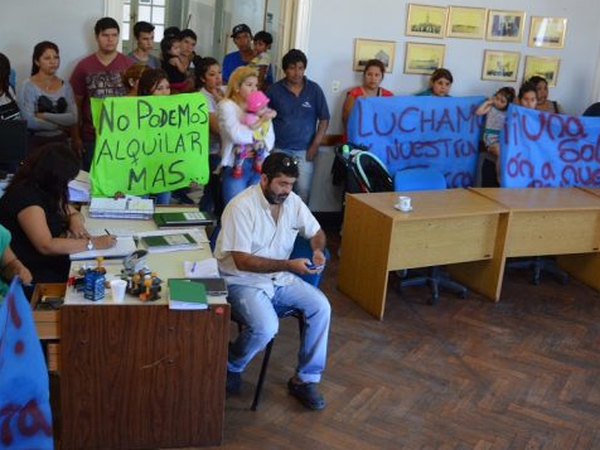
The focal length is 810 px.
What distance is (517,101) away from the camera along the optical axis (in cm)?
734

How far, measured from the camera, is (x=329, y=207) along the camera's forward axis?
775 centimetres

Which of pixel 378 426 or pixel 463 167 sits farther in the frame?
pixel 463 167

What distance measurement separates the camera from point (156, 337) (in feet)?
12.0

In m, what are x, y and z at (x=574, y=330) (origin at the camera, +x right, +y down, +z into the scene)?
(1.94, 0.75, 5.65)

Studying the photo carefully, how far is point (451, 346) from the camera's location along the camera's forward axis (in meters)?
5.25

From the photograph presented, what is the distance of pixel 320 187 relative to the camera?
765cm

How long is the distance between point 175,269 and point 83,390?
688 millimetres

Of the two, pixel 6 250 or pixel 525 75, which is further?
pixel 525 75

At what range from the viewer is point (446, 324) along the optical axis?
18.3ft

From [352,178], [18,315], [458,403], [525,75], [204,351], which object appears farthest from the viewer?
[525,75]

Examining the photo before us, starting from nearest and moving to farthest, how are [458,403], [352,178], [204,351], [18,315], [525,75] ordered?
[18,315] < [204,351] < [458,403] < [352,178] < [525,75]

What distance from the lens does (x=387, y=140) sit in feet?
23.1

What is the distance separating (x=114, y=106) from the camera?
4840mm

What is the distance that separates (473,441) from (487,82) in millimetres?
4438

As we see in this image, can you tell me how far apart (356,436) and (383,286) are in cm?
152

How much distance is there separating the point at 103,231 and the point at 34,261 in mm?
457

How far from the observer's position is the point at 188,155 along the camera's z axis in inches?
204

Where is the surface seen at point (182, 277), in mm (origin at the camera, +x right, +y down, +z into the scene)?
(-553, 248, 3859)

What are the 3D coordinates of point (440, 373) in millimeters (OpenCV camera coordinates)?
(845, 891, 4855)

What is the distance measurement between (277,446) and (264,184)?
1.30 metres

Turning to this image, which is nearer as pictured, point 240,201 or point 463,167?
point 240,201

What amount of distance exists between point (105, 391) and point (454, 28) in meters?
5.08
